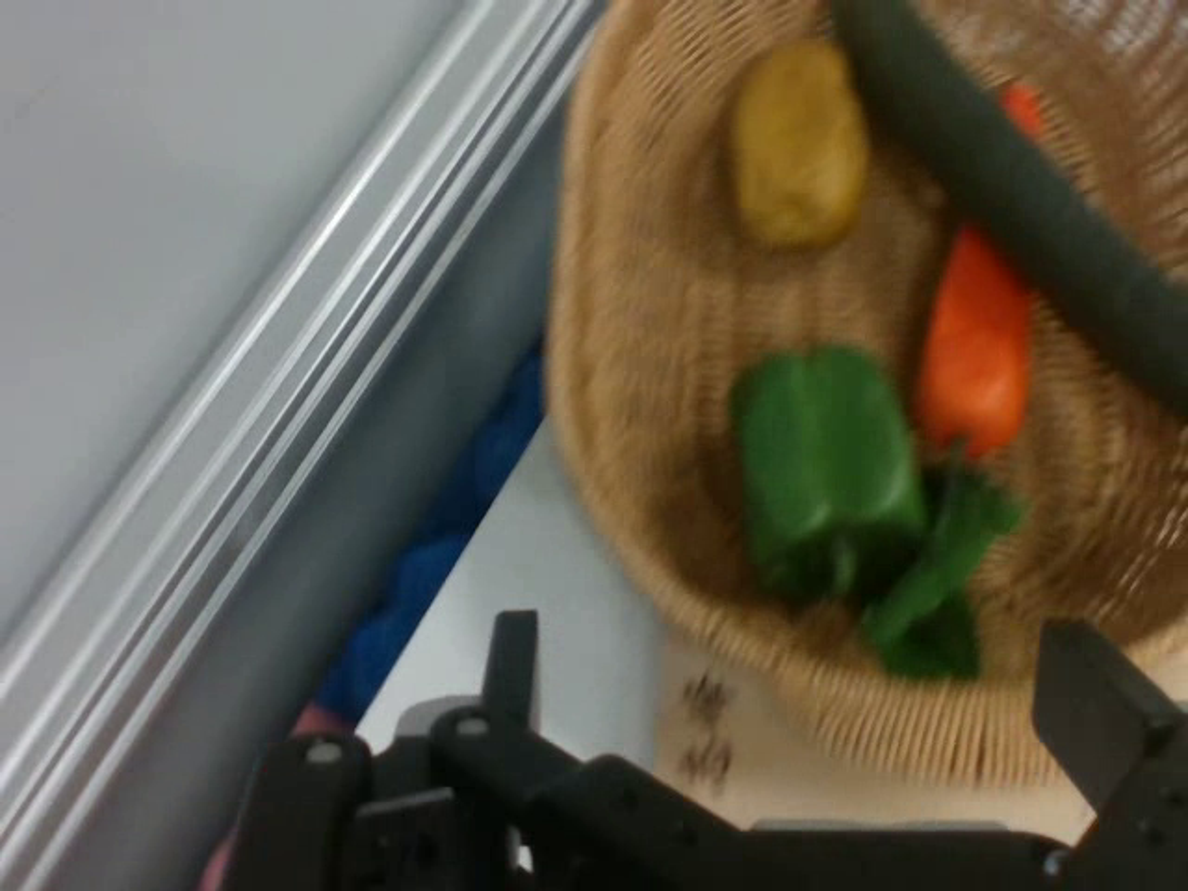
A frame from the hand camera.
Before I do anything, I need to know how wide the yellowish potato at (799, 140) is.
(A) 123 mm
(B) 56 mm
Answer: B
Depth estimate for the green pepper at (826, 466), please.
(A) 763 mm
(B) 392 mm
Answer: B
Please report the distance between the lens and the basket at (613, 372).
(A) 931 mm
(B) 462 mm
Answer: B
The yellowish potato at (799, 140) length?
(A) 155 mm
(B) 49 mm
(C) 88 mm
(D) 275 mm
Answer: C
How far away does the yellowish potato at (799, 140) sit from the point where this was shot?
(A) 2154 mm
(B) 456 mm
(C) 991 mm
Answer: B
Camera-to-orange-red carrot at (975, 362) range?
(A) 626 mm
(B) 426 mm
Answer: B
